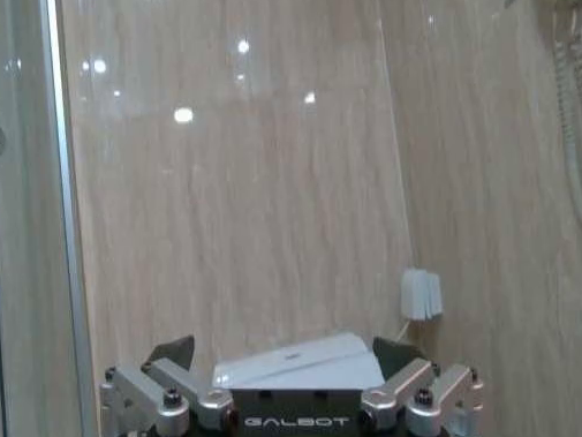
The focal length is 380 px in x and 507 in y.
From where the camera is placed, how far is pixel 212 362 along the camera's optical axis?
3.768 ft

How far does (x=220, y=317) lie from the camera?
1.17m

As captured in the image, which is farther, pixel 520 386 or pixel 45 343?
pixel 45 343

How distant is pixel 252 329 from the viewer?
3.882ft

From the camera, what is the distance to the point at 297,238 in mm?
1241

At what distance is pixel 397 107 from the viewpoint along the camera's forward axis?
1.31m

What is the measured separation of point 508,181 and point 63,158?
47.04 inches

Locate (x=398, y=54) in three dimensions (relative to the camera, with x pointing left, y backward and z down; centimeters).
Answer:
(-35.3, -127.4, -41.2)

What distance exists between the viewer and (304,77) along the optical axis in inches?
51.13

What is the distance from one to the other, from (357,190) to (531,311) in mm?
590

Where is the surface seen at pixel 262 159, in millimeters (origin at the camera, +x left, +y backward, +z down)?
(101, -1244, -150)

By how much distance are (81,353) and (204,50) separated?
819 millimetres

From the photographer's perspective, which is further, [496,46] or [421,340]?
[421,340]

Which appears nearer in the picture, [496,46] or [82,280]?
[496,46]

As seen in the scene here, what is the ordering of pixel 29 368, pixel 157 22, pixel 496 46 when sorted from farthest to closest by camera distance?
pixel 157 22, pixel 29 368, pixel 496 46

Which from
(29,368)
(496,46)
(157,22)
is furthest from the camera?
(157,22)

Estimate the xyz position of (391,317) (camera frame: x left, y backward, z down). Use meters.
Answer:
(-0.330, -1.272, 0.246)

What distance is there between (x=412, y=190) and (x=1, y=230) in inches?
50.07

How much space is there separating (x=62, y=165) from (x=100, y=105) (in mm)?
189

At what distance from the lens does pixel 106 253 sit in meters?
1.12

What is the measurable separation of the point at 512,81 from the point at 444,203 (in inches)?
13.08

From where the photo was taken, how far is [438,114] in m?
1.09

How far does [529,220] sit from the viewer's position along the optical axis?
2.671ft
